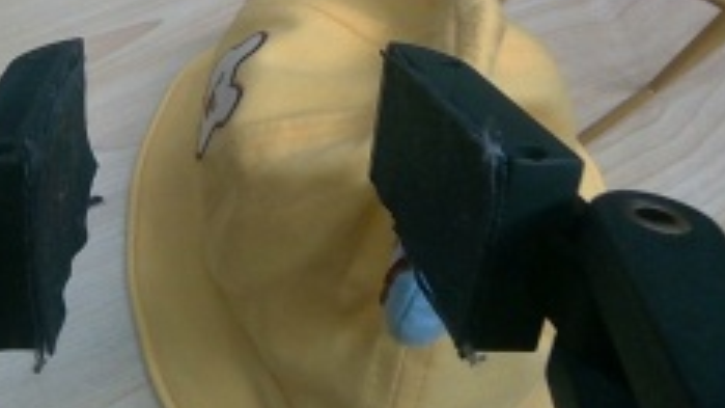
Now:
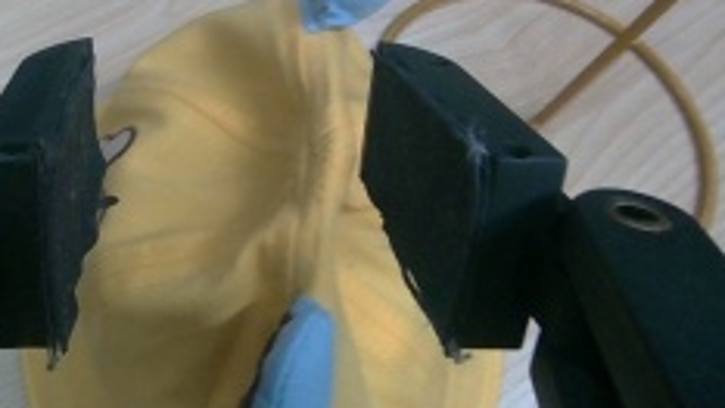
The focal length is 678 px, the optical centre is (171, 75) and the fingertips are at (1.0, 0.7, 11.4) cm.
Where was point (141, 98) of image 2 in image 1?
[269, 9]
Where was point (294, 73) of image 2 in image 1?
out of view
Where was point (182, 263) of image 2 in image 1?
[324, 135]
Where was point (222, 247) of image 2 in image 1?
[365, 120]
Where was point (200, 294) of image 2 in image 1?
[344, 157]
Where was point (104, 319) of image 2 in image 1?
[240, 190]
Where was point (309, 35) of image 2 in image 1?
out of view
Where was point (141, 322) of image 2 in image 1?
[285, 186]
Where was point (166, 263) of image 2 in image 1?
[308, 135]
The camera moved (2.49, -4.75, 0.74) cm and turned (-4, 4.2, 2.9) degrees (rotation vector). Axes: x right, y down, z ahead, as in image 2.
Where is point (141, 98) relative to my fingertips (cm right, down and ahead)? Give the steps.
Same point in image 1: (269, 9)
Lens distortion: small
Corrected for the turn = (269, 9) rotated by (4, -4.2, -2.9) degrees = (215, -42)
Disparity in y = -42 - 98 = -140 px
Pixels from centre = -42 - 75 = -117 px
Depth = (focal length × move down - pixels from centre × move ahead) / disparity = (678 × (-4.75) - (-117) × 0.74) / (-140) = (-3220.5 - (-86.58)) / (-140) = -3133.92 / (-140) = 22.4 cm
Right of the camera = (x - centre x) × depth / focal length = (141 - 171) × 22.4 / 678 = -1.0 cm
Down from the camera = (y - centre y) × depth / focal length = (98 - 75) × 22.4 / 678 = 0.8 cm
Offset = (right, down, depth) - fingertips = (-1.0, 0.8, 22.4) - (1.0, 0.7, 11.4) = (-2.0, 0.1, 11.0) cm
If I closed now, would that point be between the fingertips? no
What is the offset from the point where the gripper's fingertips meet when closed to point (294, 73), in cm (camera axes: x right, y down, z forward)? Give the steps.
Same point in image 1: out of view, so can't triangulate
Depth by eye ≈ 18.9 cm
Right of the camera = (x - centre x) × depth / focal length = (294 - 171) × 18.9 / 678 = 3.4 cm
Down from the camera = (y - centre y) × depth / focal length = (73 - 75) × 18.9 / 678 = -0.1 cm
Offset = (right, down, depth) - fingertips = (3.4, -0.1, 18.9) - (1.0, 0.7, 11.4) = (2.4, -0.8, 7.5) cm
If I closed now, would that point be between the fingertips? no
